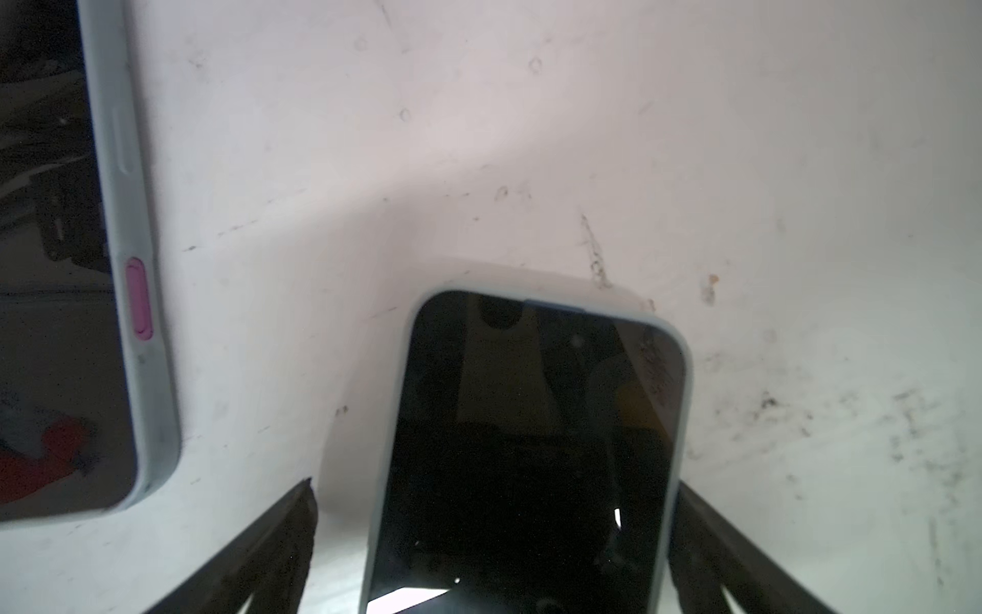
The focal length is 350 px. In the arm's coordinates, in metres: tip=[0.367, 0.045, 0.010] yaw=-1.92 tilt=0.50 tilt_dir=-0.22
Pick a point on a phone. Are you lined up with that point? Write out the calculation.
Phone: pixel (523, 519)
Going straight down, the gripper lands at: (490, 500)
Gap right in the picture ≈ 0.010 m
Gap up in the picture ≈ -0.003 m
Picture right, in the arm's axes = (cos(yaw), sin(yaw)) = (cos(-1.92), sin(-1.92)) = (-0.342, -0.940)
Picture up, in the arm's axes = (-sin(yaw), cos(yaw)) = (0.940, -0.342)
Move = gap right * picture right + gap up * picture up = 0.010 * (-0.342, -0.940) + (-0.003) * (0.940, -0.342) = (-0.006, -0.008) m
New position = tip + move = (0.367, 0.045) + (-0.006, -0.008) = (0.361, 0.037) m
Distance to move = sqrt((-0.006)^2 + (-0.008)^2) = 0.010 m
Lined up (within 0.02 m)? 0.010 < 0.02, so yes
